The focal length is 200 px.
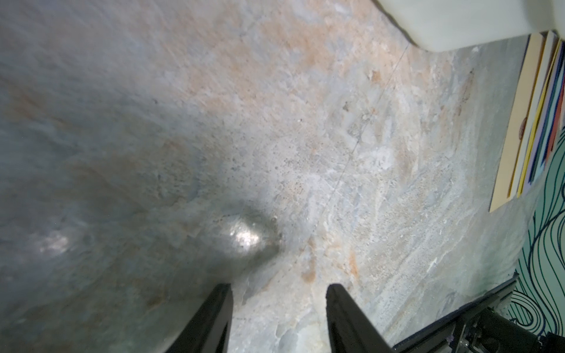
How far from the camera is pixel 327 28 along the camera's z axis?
0.099m

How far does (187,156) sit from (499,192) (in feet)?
1.384

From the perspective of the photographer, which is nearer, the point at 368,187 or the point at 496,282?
the point at 368,187

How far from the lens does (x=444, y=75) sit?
16.1cm

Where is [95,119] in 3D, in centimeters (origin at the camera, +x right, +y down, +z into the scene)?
(-5.9, -1.8, 6.3)

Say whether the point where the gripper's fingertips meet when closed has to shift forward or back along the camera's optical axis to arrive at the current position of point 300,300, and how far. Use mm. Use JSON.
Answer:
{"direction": "forward", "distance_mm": 30}

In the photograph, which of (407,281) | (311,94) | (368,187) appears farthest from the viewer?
(407,281)

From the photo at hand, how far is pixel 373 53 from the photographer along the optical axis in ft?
0.385

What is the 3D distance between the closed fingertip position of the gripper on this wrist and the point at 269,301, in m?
0.023

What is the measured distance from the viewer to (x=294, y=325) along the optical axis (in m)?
0.127

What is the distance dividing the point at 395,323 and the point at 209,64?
0.869ft

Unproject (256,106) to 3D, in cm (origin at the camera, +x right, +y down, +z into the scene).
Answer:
(-1.0, -3.1, 8.8)

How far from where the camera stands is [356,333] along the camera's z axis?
63mm

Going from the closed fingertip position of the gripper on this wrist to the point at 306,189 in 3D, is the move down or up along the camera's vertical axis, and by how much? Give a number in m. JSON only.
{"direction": "up", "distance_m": 0.045}

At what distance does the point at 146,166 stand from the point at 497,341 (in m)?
0.531

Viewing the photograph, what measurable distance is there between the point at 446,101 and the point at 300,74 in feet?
0.507

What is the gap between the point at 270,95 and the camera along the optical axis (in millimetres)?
91

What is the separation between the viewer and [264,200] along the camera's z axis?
9.9 cm

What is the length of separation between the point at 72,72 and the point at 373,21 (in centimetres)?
13.9

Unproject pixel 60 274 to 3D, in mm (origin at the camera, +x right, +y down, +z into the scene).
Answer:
(-73, 29, 66)

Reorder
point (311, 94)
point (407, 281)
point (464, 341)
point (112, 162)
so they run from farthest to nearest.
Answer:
point (464, 341) > point (407, 281) > point (311, 94) > point (112, 162)

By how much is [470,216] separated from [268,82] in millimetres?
312

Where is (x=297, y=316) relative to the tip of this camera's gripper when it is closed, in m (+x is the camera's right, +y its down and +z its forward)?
(0.012, 0.032, 0.032)

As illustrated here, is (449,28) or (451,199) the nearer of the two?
(449,28)

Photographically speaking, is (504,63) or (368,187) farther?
(504,63)

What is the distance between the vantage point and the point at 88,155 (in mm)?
64

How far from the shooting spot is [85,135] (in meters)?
0.063
